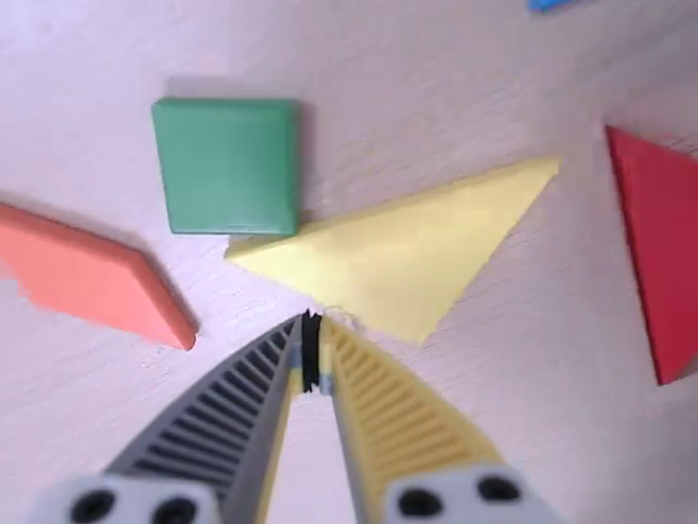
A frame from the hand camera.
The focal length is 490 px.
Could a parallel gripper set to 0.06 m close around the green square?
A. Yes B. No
A
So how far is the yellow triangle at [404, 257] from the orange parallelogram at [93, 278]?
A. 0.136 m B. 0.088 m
B
